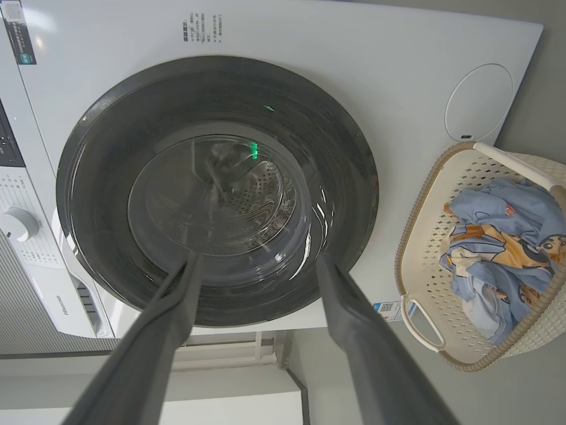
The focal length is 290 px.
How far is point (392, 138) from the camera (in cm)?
41.4
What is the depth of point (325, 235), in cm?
46.6
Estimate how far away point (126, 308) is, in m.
0.538
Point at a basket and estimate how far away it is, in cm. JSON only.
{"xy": [473, 163], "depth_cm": 40.4}
